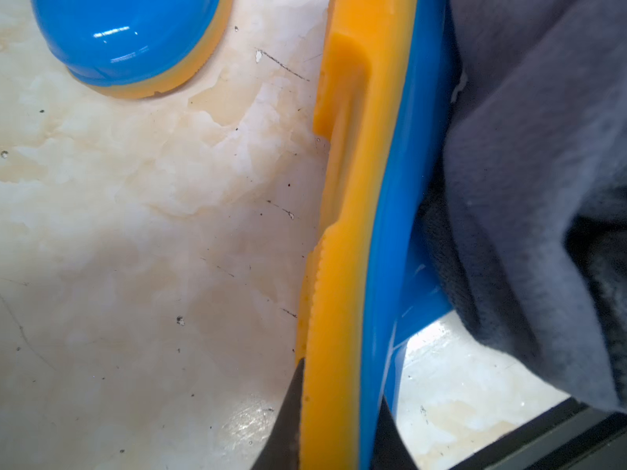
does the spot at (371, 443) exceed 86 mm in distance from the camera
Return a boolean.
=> false
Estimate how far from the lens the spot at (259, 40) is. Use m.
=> 0.152 m from the camera.
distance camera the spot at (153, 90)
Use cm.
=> Maybe 13.8 cm.
